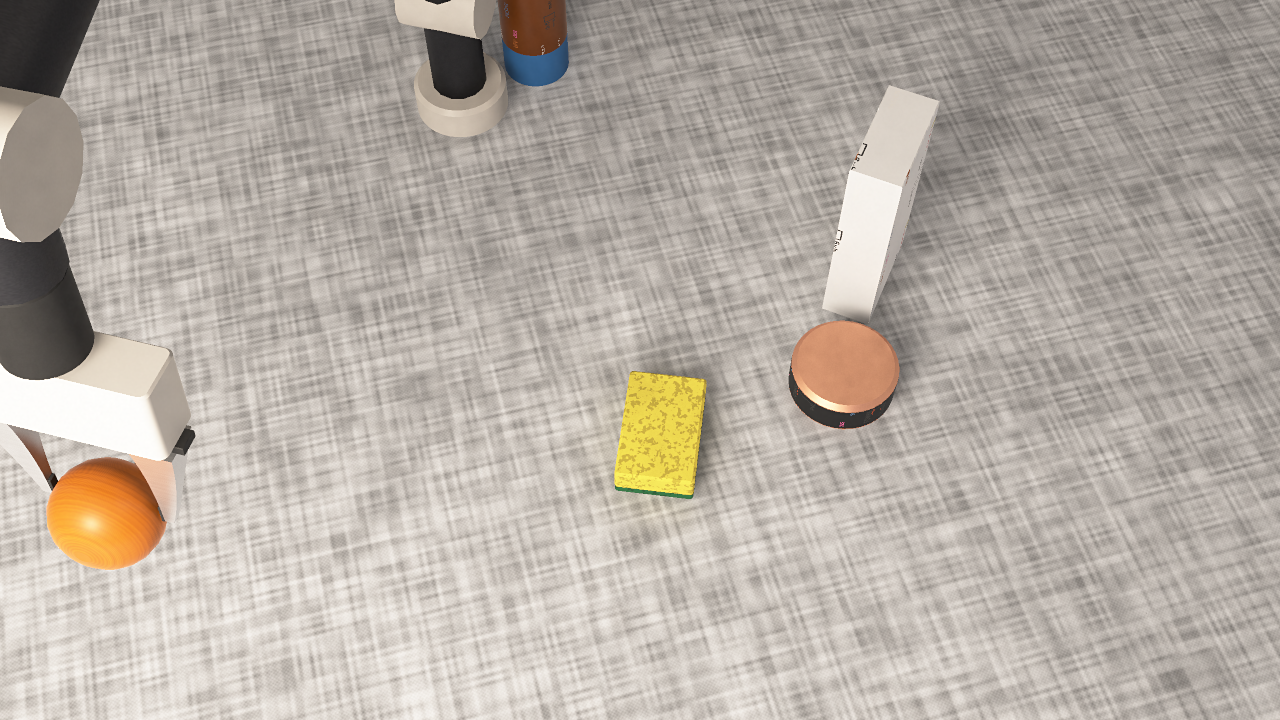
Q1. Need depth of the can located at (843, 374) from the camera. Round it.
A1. approx. 113 cm

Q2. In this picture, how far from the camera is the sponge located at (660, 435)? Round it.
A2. approx. 111 cm

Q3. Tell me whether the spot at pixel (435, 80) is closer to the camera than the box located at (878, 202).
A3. no

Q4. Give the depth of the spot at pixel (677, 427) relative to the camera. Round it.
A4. approx. 111 cm

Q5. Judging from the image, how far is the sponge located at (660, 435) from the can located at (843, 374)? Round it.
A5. approx. 15 cm

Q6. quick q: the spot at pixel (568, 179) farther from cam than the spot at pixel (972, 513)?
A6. yes

